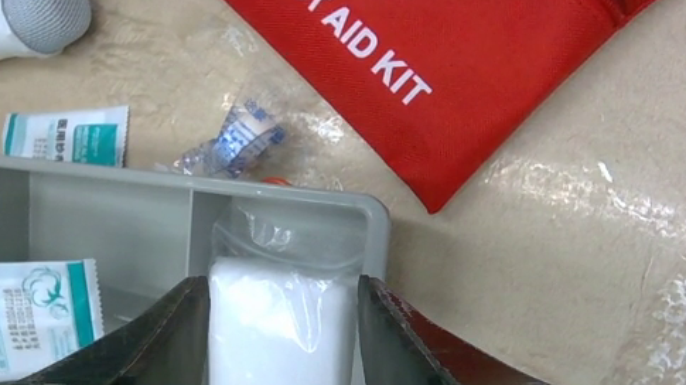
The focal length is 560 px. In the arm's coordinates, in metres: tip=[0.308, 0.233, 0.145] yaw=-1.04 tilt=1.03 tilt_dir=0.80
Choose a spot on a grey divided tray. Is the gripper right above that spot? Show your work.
Grey divided tray: at (381, 228)
Where the gripper would land: (392, 284)
Offset right in the image ≈ 0.010 m
Offset up in the image ≈ 0.022 m
Image right, in the arm's axes = (cos(yaw), sin(yaw)) = (cos(-1.04), sin(-1.04)) = (0.506, -0.862)
Image up, in the arm's axes = (-sin(yaw), cos(yaw)) = (0.862, 0.506)
Move = offset right × image right + offset up × image up = 0.010 × (0.506, -0.862) + 0.022 × (0.862, 0.506) = (0.024, 0.003) m
New position = tip + move = (0.308, 0.233) + (0.024, 0.003) = (0.332, 0.236) m
Distance to move = √(0.024² + 0.003²) = 0.024 m
Lined up (within 0.02 m)? 0.024 ≥ 0.02, so no
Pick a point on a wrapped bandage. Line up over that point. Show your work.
Wrapped bandage: at (239, 140)
Where the gripper would land: (392, 284)
Offset right in the image ≈ -0.064 m
Offset up in the image ≈ 0.068 m
Image right, in the arm's axes = (cos(yaw), sin(yaw)) = (cos(-1.04), sin(-1.04)) = (0.506, -0.862)
Image up, in the arm's axes = (-sin(yaw), cos(yaw)) = (0.862, 0.506)
Move = offset right × image right + offset up × image up = -0.064 × (0.506, -0.862) + 0.068 × (0.862, 0.506) = (0.026, 0.090) m
New position = tip + move = (0.308, 0.233) + (0.026, 0.090) = (0.334, 0.323) m
Distance to move = √(0.026² + 0.090²) = 0.094 m
Lined up to begin with (within 0.02 m)? 0.094 ≥ 0.02, so no
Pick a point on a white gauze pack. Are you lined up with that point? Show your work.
White gauze pack: at (275, 370)
Where the gripper would land: (392, 284)
Offset right in the image ≈ -0.042 m
Offset up in the image ≈ -0.037 m
Image right, in the arm's axes = (cos(yaw), sin(yaw)) = (cos(-1.04), sin(-1.04)) = (0.506, -0.862)
Image up, in the arm's axes = (-sin(yaw), cos(yaw)) = (0.862, 0.506)
Move = offset right × image right + offset up × image up = -0.042 × (0.506, -0.862) + (-0.037) × (0.862, 0.506) = (-0.053, 0.017) m
New position = tip + move = (0.308, 0.233) + (-0.053, 0.017) = (0.255, 0.250) m
Distance to move = √((-0.053)² + 0.017²) = 0.056 m
Lined up (within 0.02 m)? 0.056 ≥ 0.02, so no
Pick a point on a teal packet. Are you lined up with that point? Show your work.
Teal packet: at (65, 135)
Where the gripper would land: (392, 284)
Offset right in the image ≈ -0.199 m
Offset up in the image ≈ 0.090 m
Image right, in the arm's axes = (cos(yaw), sin(yaw)) = (cos(-1.04), sin(-1.04)) = (0.506, -0.862)
Image up, in the arm's axes = (-sin(yaw), cos(yaw)) = (0.862, 0.506)
Move = offset right × image right + offset up × image up = -0.199 × (0.506, -0.862) + 0.090 × (0.862, 0.506) = (-0.023, 0.217) m
New position = tip + move = (0.308, 0.233) + (-0.023, 0.217) = (0.285, 0.450) m
Distance to move = √((-0.023)² + 0.217²) = 0.218 m
Lined up (within 0.02 m)? 0.218 ≥ 0.02, so no
